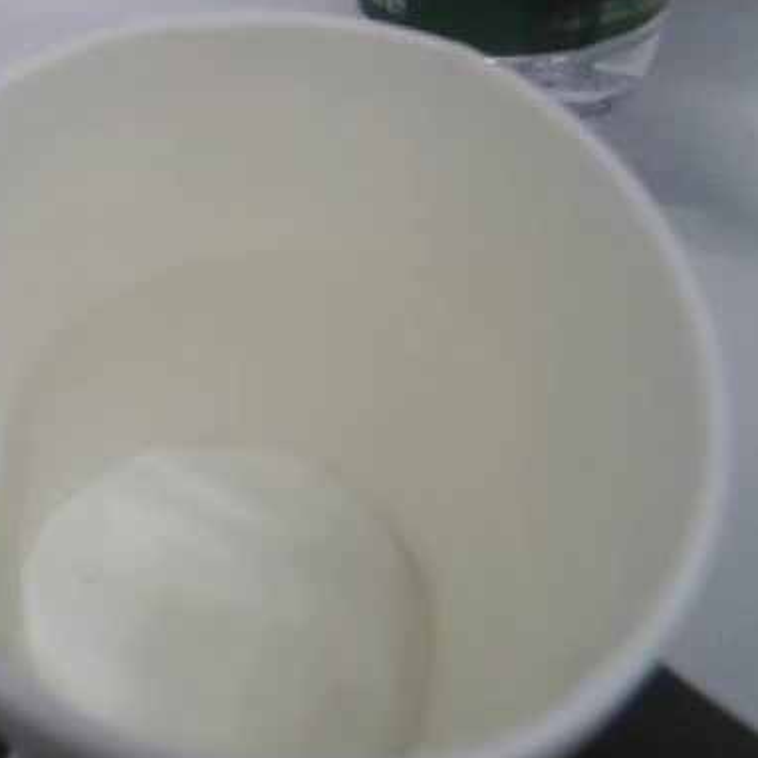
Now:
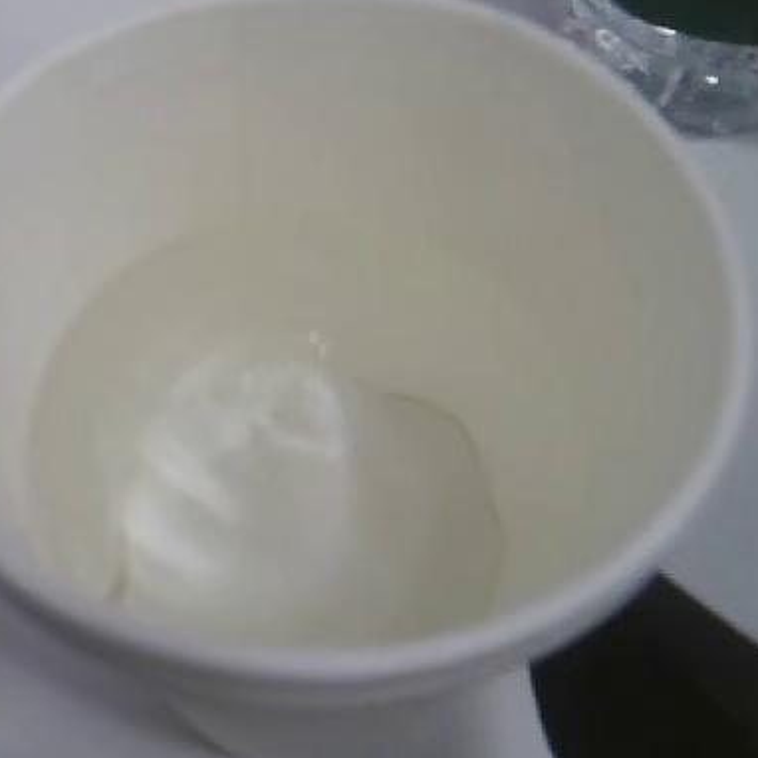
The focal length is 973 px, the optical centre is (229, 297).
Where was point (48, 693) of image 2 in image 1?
out of view
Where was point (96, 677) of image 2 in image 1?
out of view
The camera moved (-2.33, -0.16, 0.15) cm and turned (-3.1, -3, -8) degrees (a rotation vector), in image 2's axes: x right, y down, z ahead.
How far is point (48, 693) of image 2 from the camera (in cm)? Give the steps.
In image 1: out of view, so can't triangulate
Depth ≈ 14.5 cm
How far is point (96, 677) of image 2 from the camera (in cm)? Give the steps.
In image 1: out of view, so can't triangulate
Depth ≈ 14.6 cm
